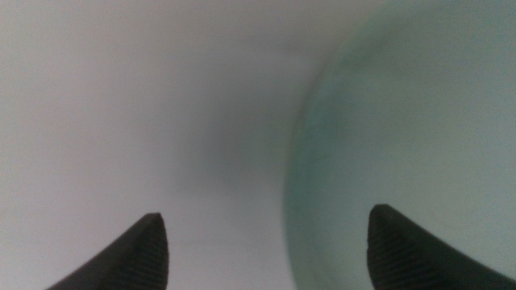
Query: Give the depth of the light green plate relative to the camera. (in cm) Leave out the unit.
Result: 15.4
